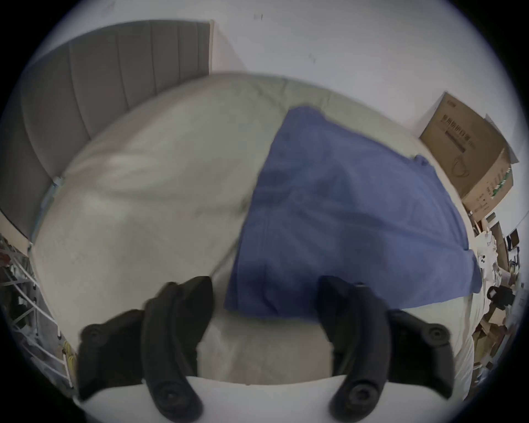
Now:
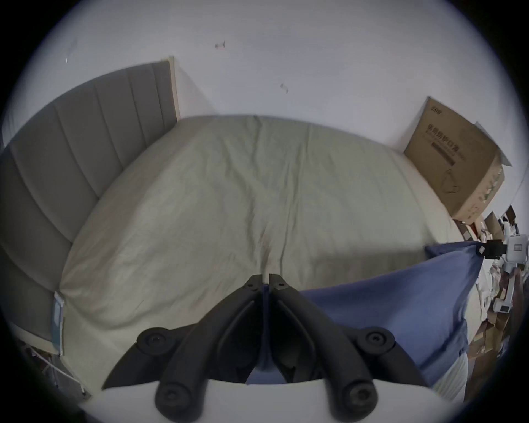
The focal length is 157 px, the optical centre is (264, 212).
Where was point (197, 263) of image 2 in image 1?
[228, 134]
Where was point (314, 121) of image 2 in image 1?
[337, 91]
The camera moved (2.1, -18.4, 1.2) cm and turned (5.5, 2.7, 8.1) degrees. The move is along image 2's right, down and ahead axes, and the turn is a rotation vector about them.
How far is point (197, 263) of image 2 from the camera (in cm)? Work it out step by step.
In image 1: (228, 134)
Lens distortion: too large to triangulate
Depth ≈ 23.7 cm
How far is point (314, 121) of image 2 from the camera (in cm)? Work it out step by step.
In image 1: (337, 91)
Lens distortion: too large to triangulate
Depth ≈ 74.2 cm
